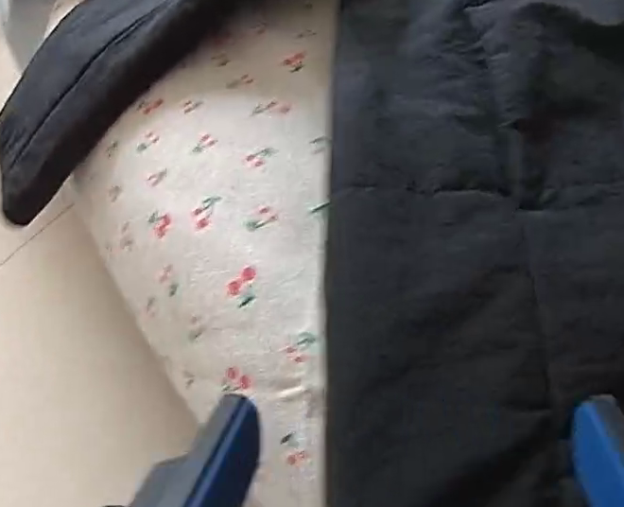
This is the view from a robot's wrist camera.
Which is farther from the spot the photo was taken from, the surface at <193, 125> or the surface at <494, 349>? Use a full sentence. Between the surface at <193, 125> and the surface at <494, 349>, the object deeper in the scene is the surface at <193, 125>.
What is the distance between the camera and the surface at <388, 81>? Tell me briefly. The surface at <388, 81> sits 286 millimetres from the camera.
Distance of the surface at <488, 452> from the lens? Tell me briefly. The surface at <488, 452> sits 175 millimetres from the camera.
